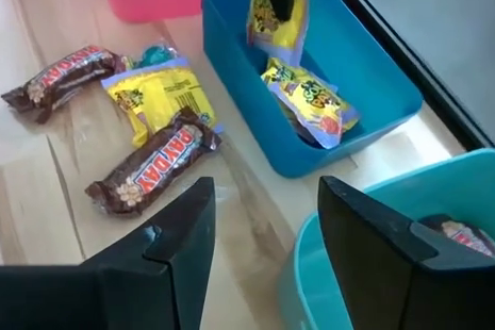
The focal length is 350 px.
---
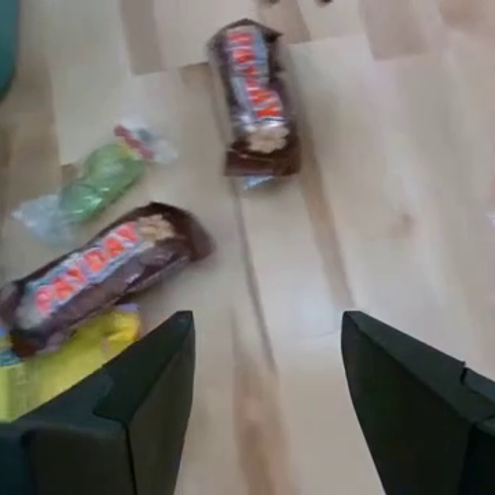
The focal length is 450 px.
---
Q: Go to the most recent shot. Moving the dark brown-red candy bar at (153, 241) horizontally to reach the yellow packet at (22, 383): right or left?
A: left
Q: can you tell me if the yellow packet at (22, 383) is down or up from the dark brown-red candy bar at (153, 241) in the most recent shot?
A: down
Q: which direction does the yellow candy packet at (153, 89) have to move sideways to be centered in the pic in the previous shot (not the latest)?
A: right
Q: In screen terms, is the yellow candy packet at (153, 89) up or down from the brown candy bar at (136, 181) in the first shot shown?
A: up
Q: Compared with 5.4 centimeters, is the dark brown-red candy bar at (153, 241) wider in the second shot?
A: no
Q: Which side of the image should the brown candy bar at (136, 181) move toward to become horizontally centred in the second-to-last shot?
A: right
